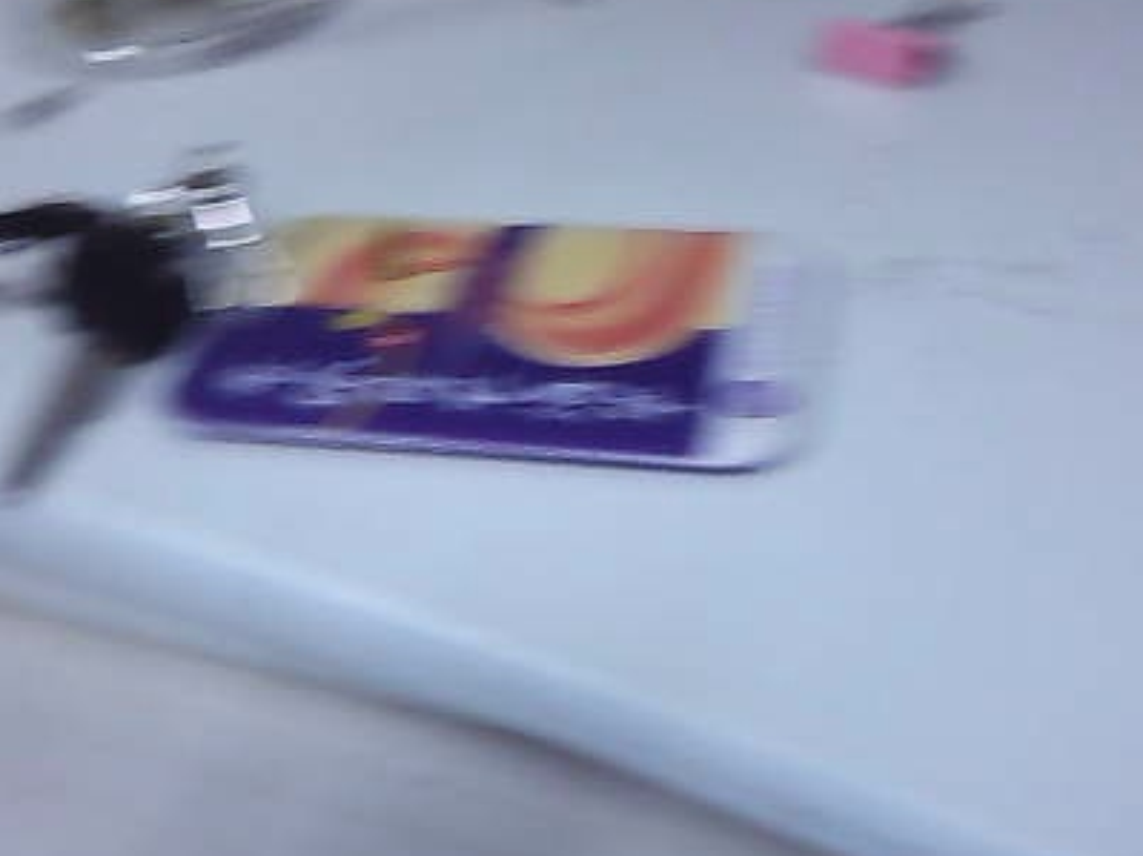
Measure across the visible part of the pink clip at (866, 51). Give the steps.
Actual size ≈ 3.0 cm
Edge pixels: (819, 45), (944, 62)
Apparent size = √((944 - 819)² + (62 - 45)²) = 126 px
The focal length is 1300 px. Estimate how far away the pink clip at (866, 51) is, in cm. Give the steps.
Distance = focal length · actual size / apparent size = 1300 · 3.0 / 126 = 31.0 cm
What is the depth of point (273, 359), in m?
0.23
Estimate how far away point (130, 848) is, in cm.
23.8
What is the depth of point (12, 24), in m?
0.34
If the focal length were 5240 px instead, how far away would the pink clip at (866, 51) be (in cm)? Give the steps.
Distance = focal length · actual size / apparent size = 5240 · 3.0 / 126 = 124.8 cm
